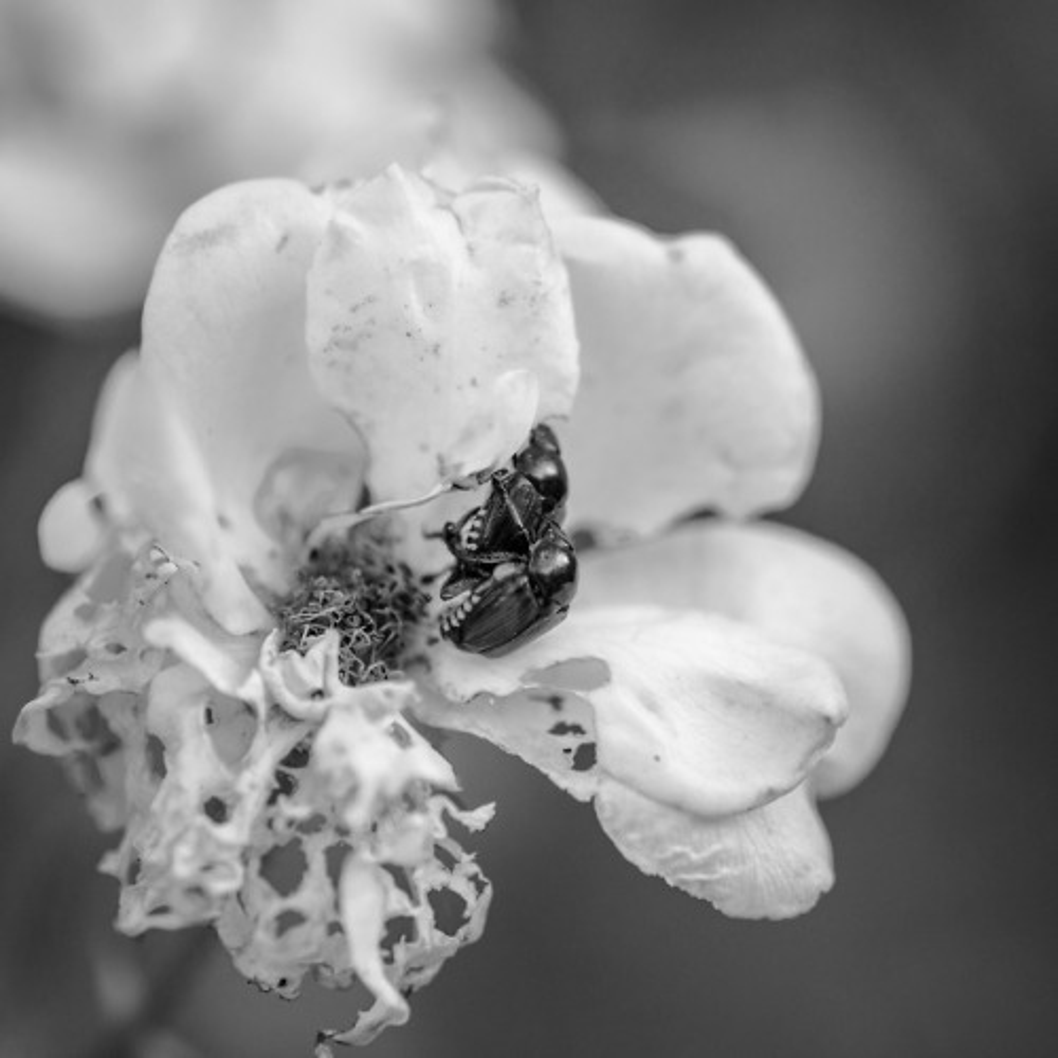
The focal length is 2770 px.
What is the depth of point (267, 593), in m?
0.207
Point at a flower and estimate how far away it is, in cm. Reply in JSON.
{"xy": [348, 555], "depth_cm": 21.1}
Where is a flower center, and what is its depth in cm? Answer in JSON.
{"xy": [356, 606], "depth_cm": 20.7}
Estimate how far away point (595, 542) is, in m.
0.225
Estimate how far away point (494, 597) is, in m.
0.199
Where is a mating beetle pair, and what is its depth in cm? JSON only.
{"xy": [513, 555], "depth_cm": 20.0}
